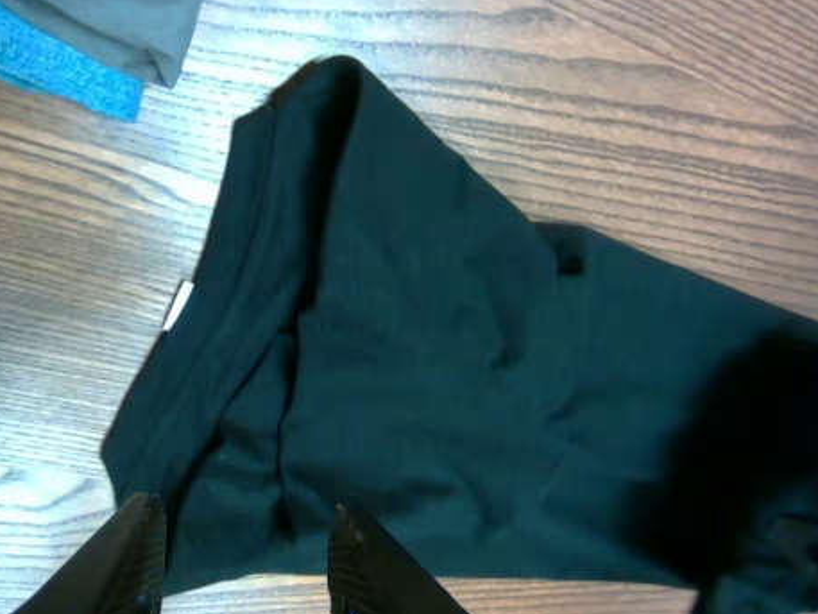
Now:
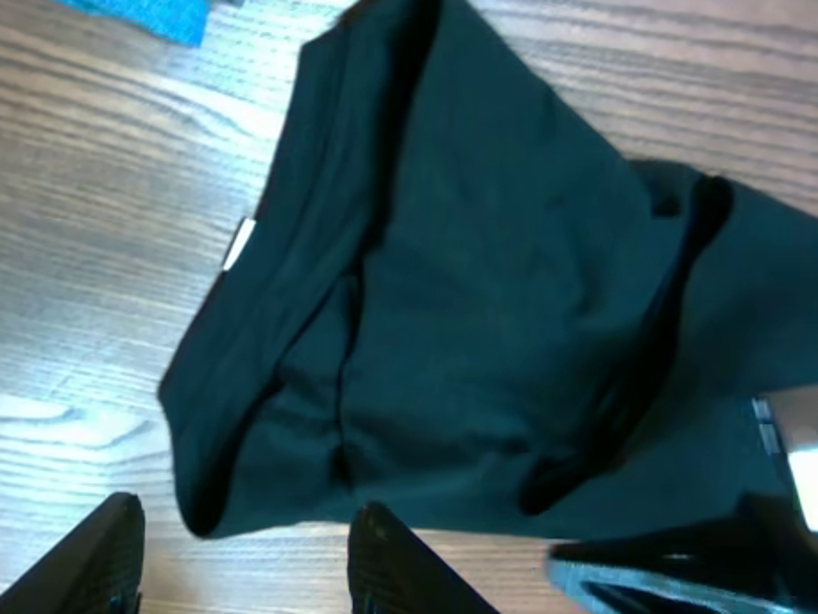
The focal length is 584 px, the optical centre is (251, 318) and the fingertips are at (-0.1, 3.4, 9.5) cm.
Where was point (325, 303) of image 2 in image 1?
[263, 360]
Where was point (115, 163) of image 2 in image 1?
[55, 230]
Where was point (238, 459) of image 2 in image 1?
[181, 514]
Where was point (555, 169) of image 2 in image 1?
[470, 231]
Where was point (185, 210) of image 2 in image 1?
[124, 273]
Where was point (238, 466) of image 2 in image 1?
[181, 521]
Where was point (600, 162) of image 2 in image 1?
[510, 224]
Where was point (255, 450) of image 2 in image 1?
[197, 504]
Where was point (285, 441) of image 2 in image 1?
[227, 494]
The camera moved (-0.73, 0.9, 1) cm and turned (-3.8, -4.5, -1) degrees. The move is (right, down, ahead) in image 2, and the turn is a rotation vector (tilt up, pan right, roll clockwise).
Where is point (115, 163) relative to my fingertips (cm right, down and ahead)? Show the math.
Match in image 1: (55, 230)
Lens distortion: small
Without the rotation = (55, 230) rotated by (3.8, 4.5, 1) degrees = (105, 189)
Parallax in y = 189 − 163 = 26 px
Pixels from centre = 189 − 318 = -129 px
Depth = (focal length × move down − pixels from centre × move ahead) ÷ parallax = (584 × 0.9 − (-129) × 1) ÷ 26 = (525.6 − (-129)) ÷ 26 = 654.6 ÷ 26 = 25.2 cm
Right of the camera = (x − centre x) × depth ÷ focal length = (115 − 251) × 25.2 ÷ 584 = -5.9 cm
Down from the camera = (y − centre y) × depth ÷ focal length = (163 − 318) × 25.2 ÷ 584 = -6.7 cm
From the fingertips = (right, down, depth) − fingertips = (-5.9, -6.7, 25.2) − (-0.1, 3.4, 9.5) = (-5.8, -10.1, 15.7) cm
Between the fingers? no
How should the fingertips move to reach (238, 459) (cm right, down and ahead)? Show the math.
Match in image 1: (181, 514)
Lens distortion: small
Without the rotation = (181, 514) rotated by (3.8, 4.5, 1) degrees = (225, 470)
Parallax in x = 225 − 238 = -13 px
Pixels from centre = 225 − 251 = -26 px
Depth = (focal length × move right − pixels from centre × move ahead) ÷ parallax = (584 × (-0.73) − (-26) × 1) ÷ (-13) = (-426.32 − (-26)) ÷ (-13) = -400.32 ÷ (-13) = 30.8 cm
Right of the camera = (x − centre x) × depth ÷ focal length = (238 − 251) × 30.8 ÷ 584 = -0.7 cm
Down from the camera = (y − centre y) × depth ÷ focal length = (459 − 318) × 30.8 ÷ 584 = 7.4 cm
From the fingertips = (right, down, depth) − fingertips = (-0.7, 7.4, 30.8) − (-0.1, 3.4, 9.5) = (-0.6, 4.0, 21.3) cm
Between the fingers? no
